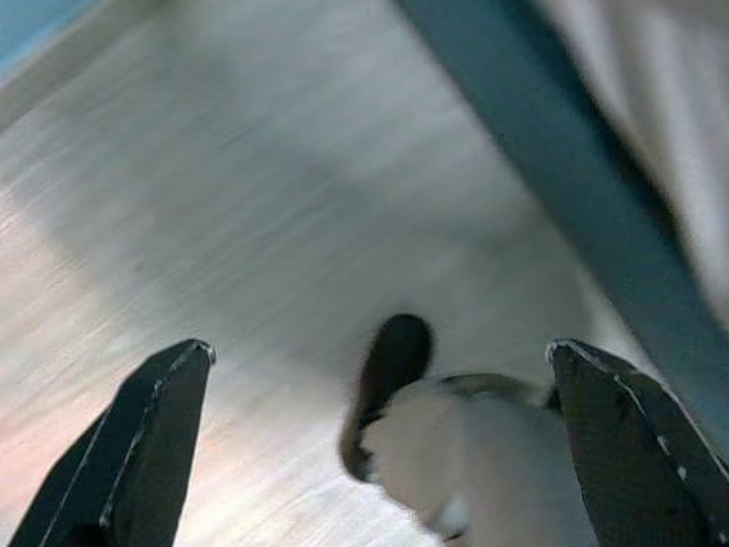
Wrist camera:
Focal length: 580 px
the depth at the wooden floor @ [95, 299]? 63.2 centimetres.
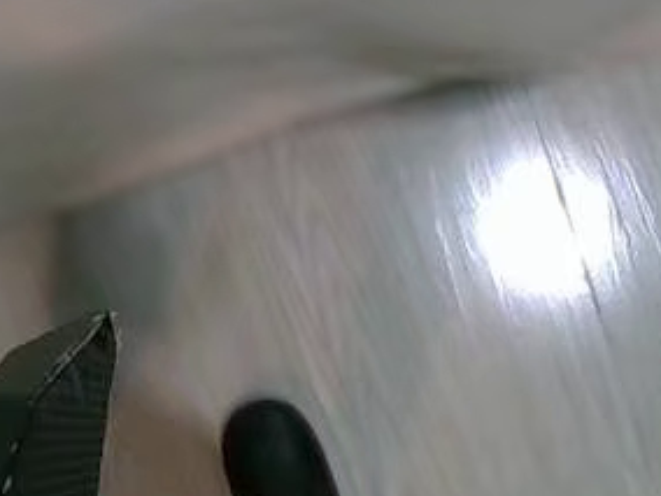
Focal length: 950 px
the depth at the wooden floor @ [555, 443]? 62.4 centimetres.
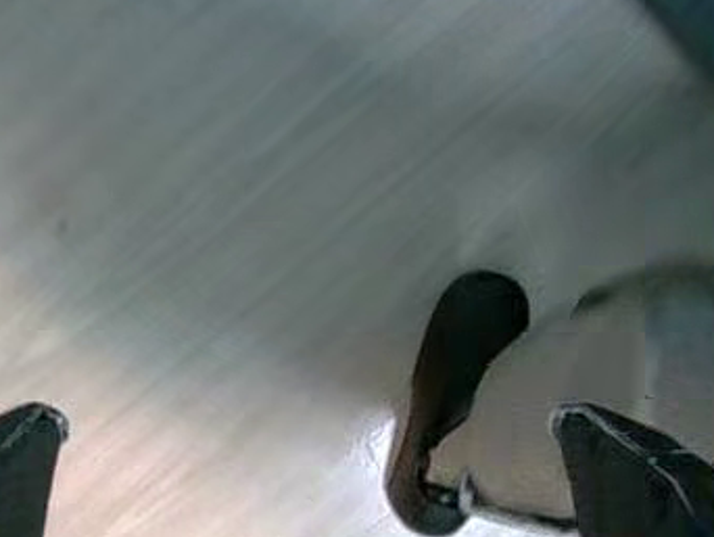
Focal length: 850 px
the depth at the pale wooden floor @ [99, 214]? 60.2 centimetres.
